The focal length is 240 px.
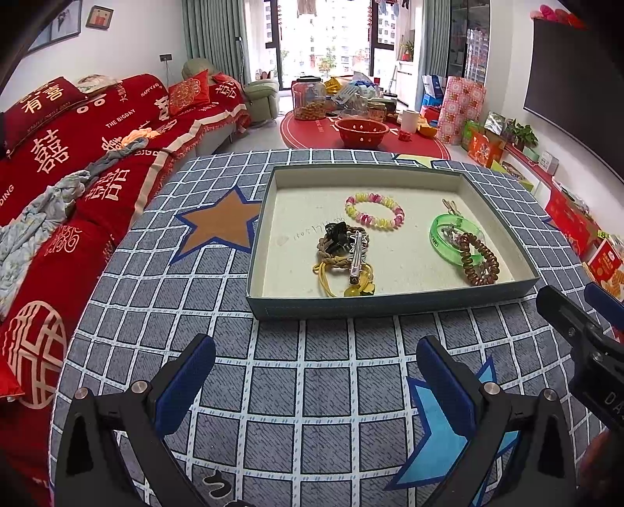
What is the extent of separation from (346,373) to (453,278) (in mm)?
143

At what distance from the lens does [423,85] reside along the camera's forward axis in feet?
7.379

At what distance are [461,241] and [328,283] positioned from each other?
14.5cm

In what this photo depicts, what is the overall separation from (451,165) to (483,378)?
0.405 meters

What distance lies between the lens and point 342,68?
3267 mm

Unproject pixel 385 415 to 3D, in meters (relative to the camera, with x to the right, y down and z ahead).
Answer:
(0.049, 0.105, 0.140)

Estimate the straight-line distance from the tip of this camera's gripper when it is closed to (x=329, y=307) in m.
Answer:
0.047

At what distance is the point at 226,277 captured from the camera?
22.5 centimetres

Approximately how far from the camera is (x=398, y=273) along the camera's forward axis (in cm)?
21.8

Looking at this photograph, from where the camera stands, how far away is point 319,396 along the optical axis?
0.153 m

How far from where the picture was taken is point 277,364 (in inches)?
6.64

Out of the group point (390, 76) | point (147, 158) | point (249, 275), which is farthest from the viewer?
point (390, 76)

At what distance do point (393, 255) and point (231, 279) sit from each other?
16.2 cm

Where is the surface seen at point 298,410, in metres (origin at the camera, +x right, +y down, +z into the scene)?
(-0.011, 0.099, 0.146)

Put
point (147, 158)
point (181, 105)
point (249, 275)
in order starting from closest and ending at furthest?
point (249, 275) < point (147, 158) < point (181, 105)

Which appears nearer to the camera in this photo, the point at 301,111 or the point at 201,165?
the point at 201,165

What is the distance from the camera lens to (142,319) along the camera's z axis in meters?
0.192

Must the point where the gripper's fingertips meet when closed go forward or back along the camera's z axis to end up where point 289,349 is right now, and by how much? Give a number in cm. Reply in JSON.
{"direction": "forward", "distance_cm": 4.6}

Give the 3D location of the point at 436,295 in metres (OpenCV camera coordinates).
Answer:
(0.095, 0.022, 0.170)

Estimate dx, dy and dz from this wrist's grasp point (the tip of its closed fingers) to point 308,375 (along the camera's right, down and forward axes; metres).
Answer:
(-0.004, 0.044, 0.033)

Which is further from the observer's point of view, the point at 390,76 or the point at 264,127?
the point at 390,76

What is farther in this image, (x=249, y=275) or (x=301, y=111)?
(x=301, y=111)

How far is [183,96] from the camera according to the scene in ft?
4.609

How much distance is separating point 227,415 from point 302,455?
61mm

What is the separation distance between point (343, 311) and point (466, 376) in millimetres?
119

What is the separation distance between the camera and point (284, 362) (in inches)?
6.71

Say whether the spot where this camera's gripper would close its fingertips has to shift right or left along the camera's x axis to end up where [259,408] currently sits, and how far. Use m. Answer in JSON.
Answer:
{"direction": "left", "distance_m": 0.039}
